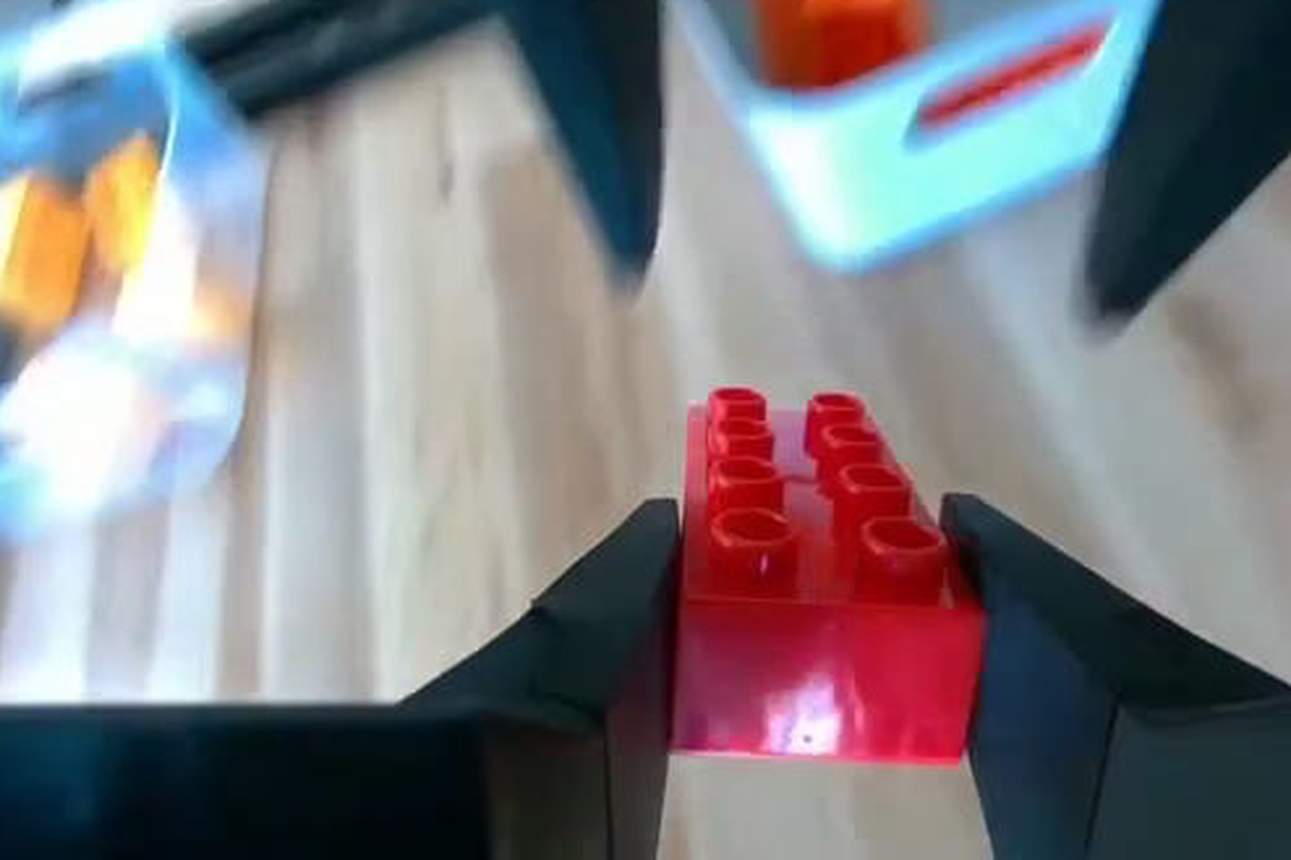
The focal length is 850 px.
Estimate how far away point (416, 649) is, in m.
0.262
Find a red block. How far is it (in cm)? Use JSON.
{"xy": [829, 620], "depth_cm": 8.2}
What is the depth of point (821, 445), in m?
0.115
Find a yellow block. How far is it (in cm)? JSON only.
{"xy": [30, 257], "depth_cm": 37.0}
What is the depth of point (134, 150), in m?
0.393
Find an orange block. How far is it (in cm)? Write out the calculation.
Pixel: (866, 1)
Endpoints: (809, 18), (923, 2)
Size in the image = √((923 - 809)² + (18 - 2)²) = 115 px
Real size ≈ 3.7 cm
Depth = focal length × real size / size in the image = 850 × 3.7 / 115 = 27.3 cm
